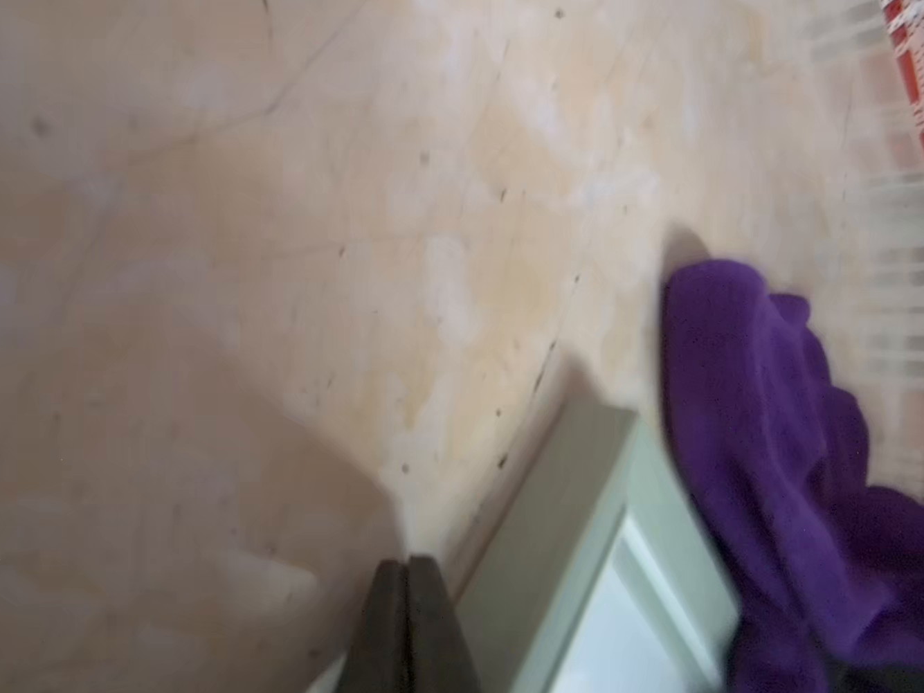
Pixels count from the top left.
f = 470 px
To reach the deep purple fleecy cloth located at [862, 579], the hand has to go right.
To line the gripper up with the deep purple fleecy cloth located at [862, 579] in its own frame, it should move 0.137m to the right and 0.038m down.
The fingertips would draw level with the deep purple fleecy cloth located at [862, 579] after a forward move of 0.027m.
